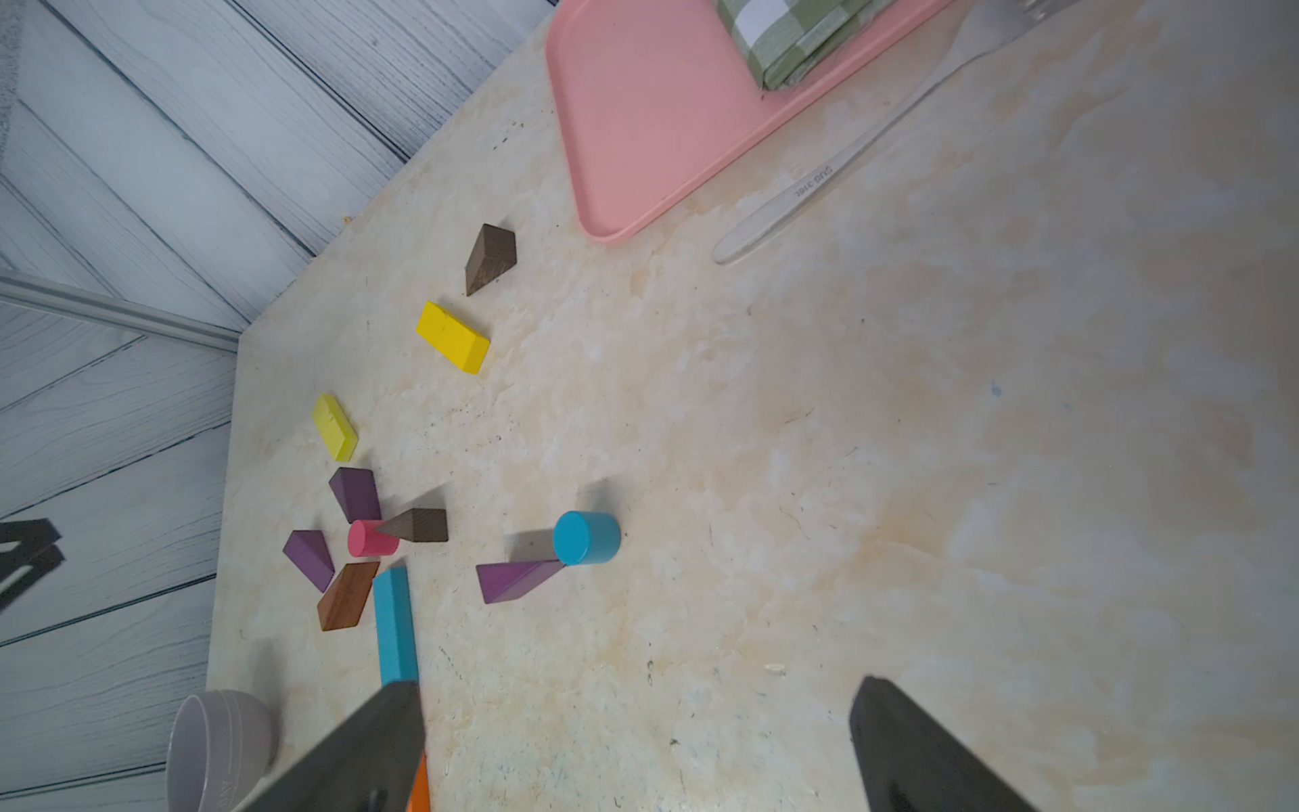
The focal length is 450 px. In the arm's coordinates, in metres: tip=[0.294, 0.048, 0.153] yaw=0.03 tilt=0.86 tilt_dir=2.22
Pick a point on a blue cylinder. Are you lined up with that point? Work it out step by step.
Blue cylinder: pixel (588, 534)
Going straight down, the gripper lands at: (814, 604)
Offset right in the image ≈ -0.112 m
Offset up in the image ≈ 0.028 m
Image right, in the arm's axes = (cos(yaw), sin(yaw)) = (cos(0.03), sin(0.03)) = (1.000, 0.030)
Image up, in the arm's axes = (-sin(yaw), cos(yaw)) = (-0.030, 1.000)
Move = offset right × image right + offset up × image up = -0.112 × (1.000, 0.030) + 0.028 × (-0.030, 1.000) = (-0.113, 0.025) m
Goal = tip + move = (0.294, 0.048) + (-0.113, 0.025) = (0.181, 0.073) m
Distance to move = √((-0.113)² + 0.025²) = 0.116 m
Lined up (within 0.02 m)? 0.116 ≥ 0.02, so no
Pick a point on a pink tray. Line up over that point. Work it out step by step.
Pink tray: pixel (660, 103)
Going straight down, the gripper lands at: (814, 604)
Offset right in the image ≈ -0.076 m
Offset up in the image ≈ 0.290 m
Image right, in the arm's axes = (cos(yaw), sin(yaw)) = (cos(0.03), sin(0.03)) = (1.000, 0.030)
Image up, in the arm's axes = (-sin(yaw), cos(yaw)) = (-0.030, 1.000)
Move = offset right × image right + offset up × image up = -0.076 × (1.000, 0.030) + 0.290 × (-0.030, 1.000) = (-0.085, 0.288) m
Goal = tip + move = (0.294, 0.048) + (-0.085, 0.288) = (0.209, 0.336) m
Distance to move = √((-0.085)² + 0.288²) = 0.300 m
Already lined up (within 0.02 m)? 0.300 ≥ 0.02, so no
